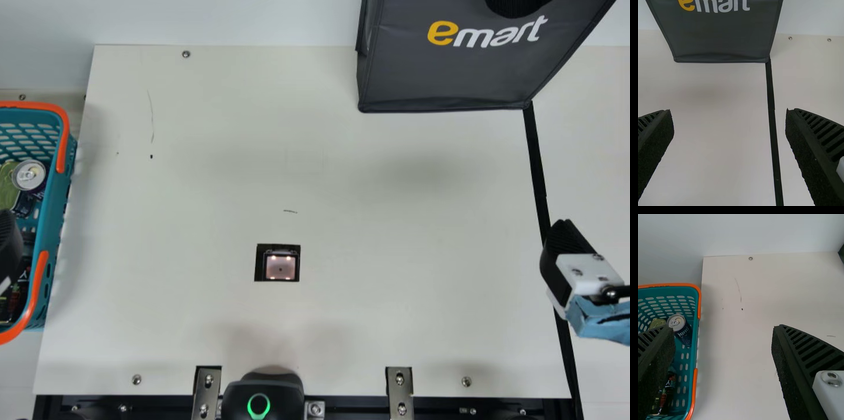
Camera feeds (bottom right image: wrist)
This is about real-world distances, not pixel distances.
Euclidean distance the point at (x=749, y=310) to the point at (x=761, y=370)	175 mm
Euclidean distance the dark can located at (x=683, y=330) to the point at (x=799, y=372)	435 mm
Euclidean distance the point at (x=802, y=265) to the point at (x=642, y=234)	529 mm
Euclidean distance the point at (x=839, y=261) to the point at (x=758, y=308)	346 mm
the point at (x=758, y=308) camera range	505 mm
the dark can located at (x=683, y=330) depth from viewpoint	469 mm
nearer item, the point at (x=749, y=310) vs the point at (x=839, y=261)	the point at (x=749, y=310)
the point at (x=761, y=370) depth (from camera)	427 mm
